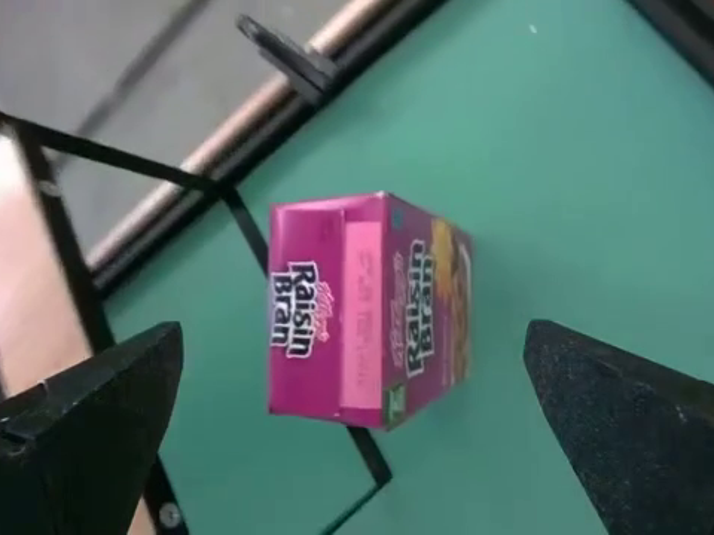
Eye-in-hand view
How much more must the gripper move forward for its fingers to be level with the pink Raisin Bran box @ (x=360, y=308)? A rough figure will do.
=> 33 millimetres.
